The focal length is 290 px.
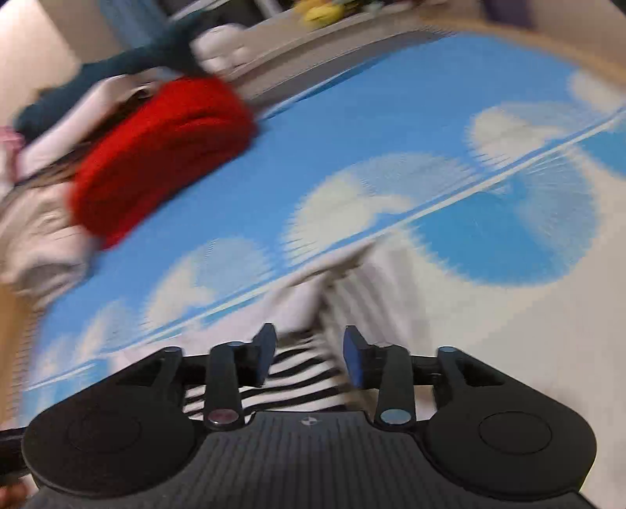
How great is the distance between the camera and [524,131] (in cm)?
32.9

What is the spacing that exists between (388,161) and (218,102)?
0.468m

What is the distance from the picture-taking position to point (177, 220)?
63.6 cm

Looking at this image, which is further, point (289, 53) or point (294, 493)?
point (289, 53)

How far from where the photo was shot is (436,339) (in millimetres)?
240

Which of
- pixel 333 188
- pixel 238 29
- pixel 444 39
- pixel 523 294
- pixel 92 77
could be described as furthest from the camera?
pixel 238 29

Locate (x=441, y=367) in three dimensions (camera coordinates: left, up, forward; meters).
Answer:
(-0.040, -0.032, 0.080)

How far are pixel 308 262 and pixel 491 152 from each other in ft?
1.001

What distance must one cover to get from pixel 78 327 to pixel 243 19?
6.449ft

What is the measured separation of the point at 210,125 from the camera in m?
0.607

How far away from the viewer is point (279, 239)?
41.9cm

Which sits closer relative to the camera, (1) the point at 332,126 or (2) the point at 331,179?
(2) the point at 331,179

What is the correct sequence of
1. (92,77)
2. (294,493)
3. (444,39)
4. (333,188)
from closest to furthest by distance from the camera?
(294,493), (333,188), (92,77), (444,39)

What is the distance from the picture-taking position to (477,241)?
276 mm

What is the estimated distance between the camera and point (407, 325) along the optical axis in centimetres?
26.1

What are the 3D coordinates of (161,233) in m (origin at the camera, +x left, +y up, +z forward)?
(0.356, 0.070, 0.634)

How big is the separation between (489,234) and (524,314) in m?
0.100

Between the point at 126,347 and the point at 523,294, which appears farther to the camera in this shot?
the point at 126,347

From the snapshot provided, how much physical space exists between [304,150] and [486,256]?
16.24 inches

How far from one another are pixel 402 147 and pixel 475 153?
0.120 meters

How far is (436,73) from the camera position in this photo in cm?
54.7

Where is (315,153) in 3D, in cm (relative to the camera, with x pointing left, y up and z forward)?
(-0.9, 20.8, 52.8)

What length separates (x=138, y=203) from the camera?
703 mm
